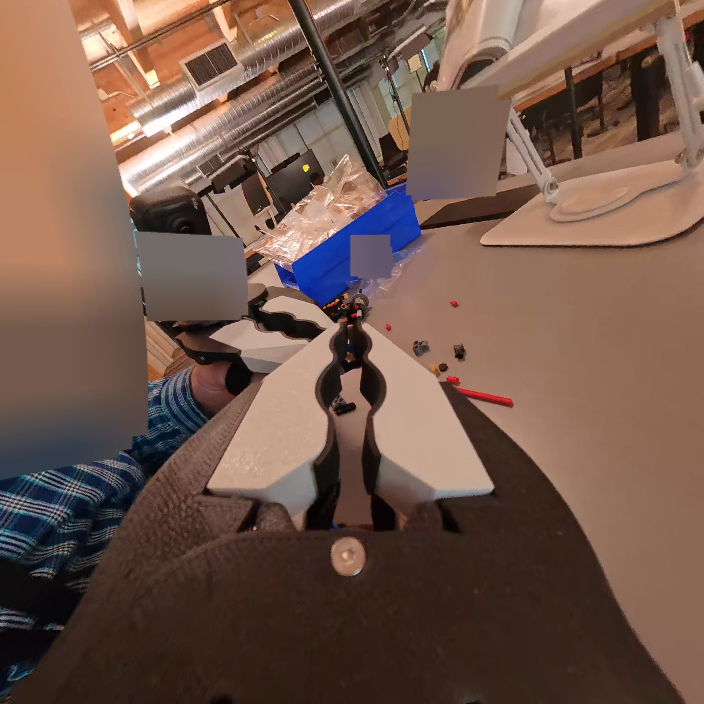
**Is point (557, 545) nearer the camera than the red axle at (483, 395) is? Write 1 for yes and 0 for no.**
1

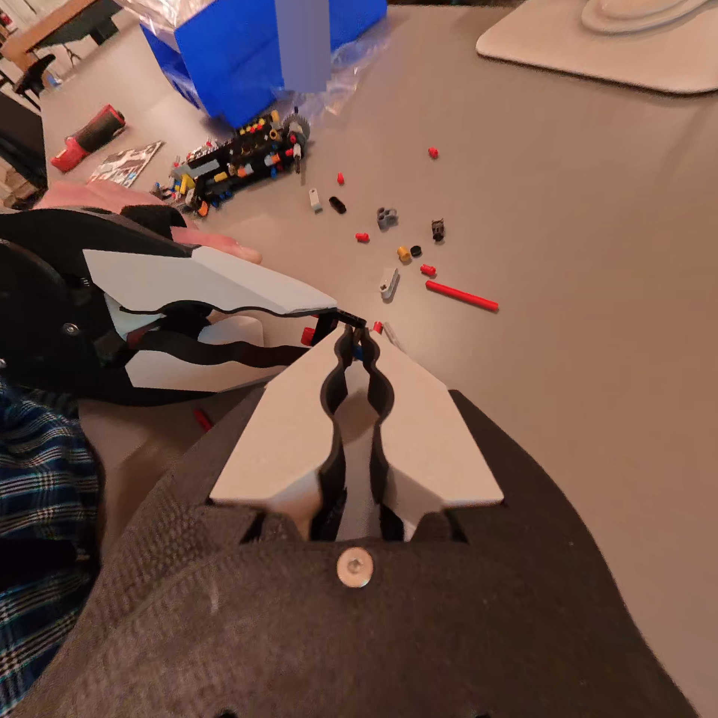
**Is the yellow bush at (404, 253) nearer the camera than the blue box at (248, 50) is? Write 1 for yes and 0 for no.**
1

